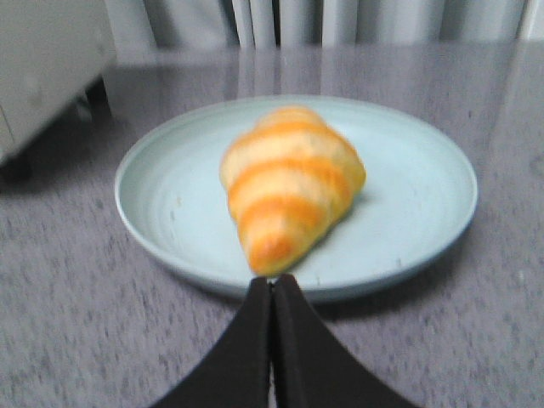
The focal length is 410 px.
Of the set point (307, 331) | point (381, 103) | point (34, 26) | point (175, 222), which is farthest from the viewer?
point (381, 103)

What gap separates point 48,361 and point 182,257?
0.072 metres

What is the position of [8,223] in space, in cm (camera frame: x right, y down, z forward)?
(-15.9, 1.7, 24.9)

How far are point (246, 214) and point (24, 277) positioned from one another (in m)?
0.117

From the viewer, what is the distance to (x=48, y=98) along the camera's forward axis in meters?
0.288

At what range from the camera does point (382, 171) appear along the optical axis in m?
0.279

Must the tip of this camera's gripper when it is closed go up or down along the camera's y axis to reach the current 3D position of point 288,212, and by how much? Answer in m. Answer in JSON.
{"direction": "up", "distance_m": 0.024}

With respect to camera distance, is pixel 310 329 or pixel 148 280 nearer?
pixel 310 329

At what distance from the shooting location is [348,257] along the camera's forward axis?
21.4 cm

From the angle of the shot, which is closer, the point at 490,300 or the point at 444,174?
the point at 490,300

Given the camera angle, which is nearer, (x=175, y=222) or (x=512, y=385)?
(x=512, y=385)

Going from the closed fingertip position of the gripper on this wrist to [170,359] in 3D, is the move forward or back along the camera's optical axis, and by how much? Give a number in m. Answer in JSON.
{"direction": "forward", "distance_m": 0.052}

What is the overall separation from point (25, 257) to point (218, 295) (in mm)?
111

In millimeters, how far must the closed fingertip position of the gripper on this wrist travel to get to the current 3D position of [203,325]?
78

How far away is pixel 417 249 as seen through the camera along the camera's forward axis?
0.214 meters

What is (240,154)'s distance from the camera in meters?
0.229

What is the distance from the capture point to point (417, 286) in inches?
7.78

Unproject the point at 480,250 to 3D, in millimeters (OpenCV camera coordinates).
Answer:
(106, 29, 217)

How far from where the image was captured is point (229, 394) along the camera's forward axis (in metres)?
0.064

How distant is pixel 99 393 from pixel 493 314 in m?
0.165

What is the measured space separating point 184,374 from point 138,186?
12.3cm

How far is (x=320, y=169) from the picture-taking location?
0.216 m

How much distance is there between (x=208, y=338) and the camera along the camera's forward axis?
0.582 feet

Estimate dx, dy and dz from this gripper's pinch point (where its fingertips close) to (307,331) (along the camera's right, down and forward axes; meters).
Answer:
(0.006, -0.005, -0.034)

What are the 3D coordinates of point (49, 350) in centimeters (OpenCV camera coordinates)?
(-9.4, 6.5, 17.5)

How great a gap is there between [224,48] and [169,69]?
11.9 centimetres

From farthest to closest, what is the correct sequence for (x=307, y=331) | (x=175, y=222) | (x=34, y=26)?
(x=34, y=26) > (x=175, y=222) > (x=307, y=331)
